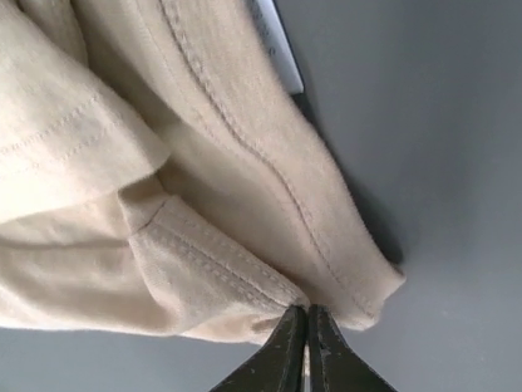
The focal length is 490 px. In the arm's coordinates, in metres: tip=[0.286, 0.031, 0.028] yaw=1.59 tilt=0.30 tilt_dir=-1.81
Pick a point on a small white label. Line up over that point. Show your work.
Small white label: pixel (260, 1)
Spot straight below the gripper: (314, 298)
Error right in the image ≈ -0.015 m
Error up in the image ≈ 0.083 m
Image right, in the arm's axes = (cos(yaw), sin(yaw)) = (cos(1.59), sin(1.59)) = (-0.019, 1.000)
Image up, in the arm's axes = (-sin(yaw), cos(yaw)) = (-1.000, -0.019)
Move = error right · image right + error up · image up = -0.015 · (-0.019, 1.000) + 0.083 · (-1.000, -0.019) = (-0.083, -0.017) m
New position = tip + move = (0.286, 0.031) + (-0.083, -0.017) = (0.203, 0.014) m
Length of the move = √((-0.083)² + (-0.017)²) = 0.085 m
Already lined up (within 0.02 m)? 0.085 ≥ 0.02, so no
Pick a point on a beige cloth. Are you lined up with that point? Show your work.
Beige cloth: pixel (126, 177)
Spot straight below the gripper: (314, 298)
Error right in the image ≈ -0.051 m
Error up in the image ≈ 0.040 m
Image right, in the arm's axes = (cos(yaw), sin(yaw)) = (cos(1.59), sin(1.59)) = (-0.019, 1.000)
Image up, in the arm's axes = (-sin(yaw), cos(yaw)) = (-1.000, -0.019)
Move = error right · image right + error up · image up = -0.051 · (-0.019, 1.000) + 0.040 · (-1.000, -0.019) = (-0.039, -0.052) m
New position = tip + move = (0.286, 0.031) + (-0.039, -0.052) = (0.247, -0.021) m
Length of the move = √((-0.039)² + (-0.052)²) = 0.065 m
Lined up (within 0.02 m)? 0.065 ≥ 0.02, so no
